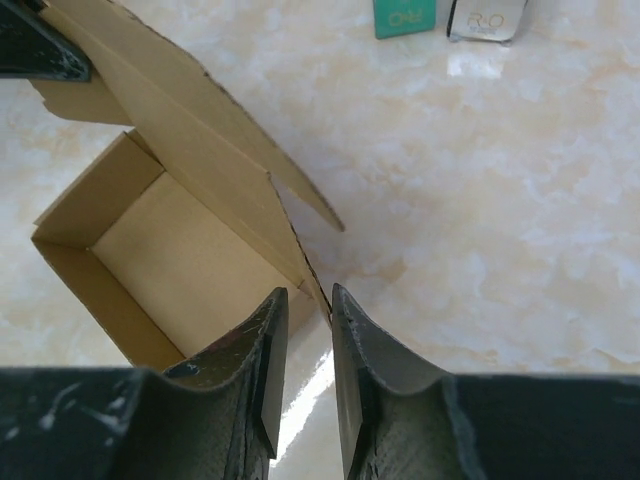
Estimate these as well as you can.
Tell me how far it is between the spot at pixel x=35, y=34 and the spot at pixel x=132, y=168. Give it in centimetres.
Estimated: 11.2 cm.

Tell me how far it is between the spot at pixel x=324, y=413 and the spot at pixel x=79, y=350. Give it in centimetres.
Estimated: 19.0 cm.

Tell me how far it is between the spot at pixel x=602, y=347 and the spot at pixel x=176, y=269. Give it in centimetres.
Estimated: 28.5 cm.

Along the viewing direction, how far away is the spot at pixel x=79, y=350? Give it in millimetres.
Estimated at 289 mm.

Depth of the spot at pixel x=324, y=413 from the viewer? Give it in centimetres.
Depth: 24.2 cm.

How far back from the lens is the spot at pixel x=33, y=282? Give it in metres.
I'd estimate 0.316 m.

